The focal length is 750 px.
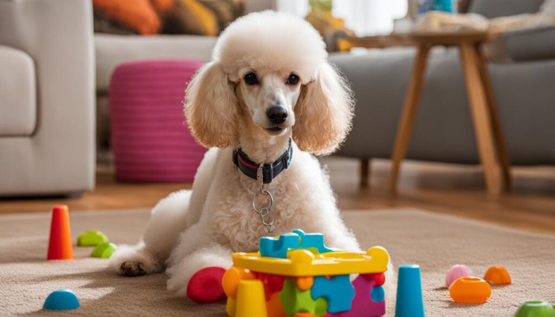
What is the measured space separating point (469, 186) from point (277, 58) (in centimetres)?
272

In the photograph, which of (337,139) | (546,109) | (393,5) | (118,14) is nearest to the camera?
(337,139)

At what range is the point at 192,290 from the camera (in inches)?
59.8

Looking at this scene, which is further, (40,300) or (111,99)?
(111,99)

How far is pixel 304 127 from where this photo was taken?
1.93 m

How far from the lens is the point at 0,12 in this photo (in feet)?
11.7

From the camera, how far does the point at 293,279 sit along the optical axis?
1.32 metres

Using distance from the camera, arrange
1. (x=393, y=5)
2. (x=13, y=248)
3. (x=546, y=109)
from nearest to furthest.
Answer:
(x=13, y=248), (x=546, y=109), (x=393, y=5)

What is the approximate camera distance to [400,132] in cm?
384

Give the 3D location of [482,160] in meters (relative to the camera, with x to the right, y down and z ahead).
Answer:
(1.01, 0.01, 3.69)

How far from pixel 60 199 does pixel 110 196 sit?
0.25m

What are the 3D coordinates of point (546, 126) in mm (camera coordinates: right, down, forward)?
(1279, -152, 3572)

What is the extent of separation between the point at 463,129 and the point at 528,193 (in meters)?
0.47

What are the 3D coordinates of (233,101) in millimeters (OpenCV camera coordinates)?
(-109, -144, 1881)

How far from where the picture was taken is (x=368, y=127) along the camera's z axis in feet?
14.3

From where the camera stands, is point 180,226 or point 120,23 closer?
point 180,226

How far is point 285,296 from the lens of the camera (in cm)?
134

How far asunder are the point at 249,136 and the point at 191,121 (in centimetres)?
17

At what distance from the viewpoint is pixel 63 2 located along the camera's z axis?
359 cm

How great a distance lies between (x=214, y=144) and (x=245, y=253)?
374 millimetres

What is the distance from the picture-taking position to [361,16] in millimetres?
7000

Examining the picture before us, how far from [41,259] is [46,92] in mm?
1607

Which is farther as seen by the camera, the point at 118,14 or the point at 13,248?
the point at 118,14
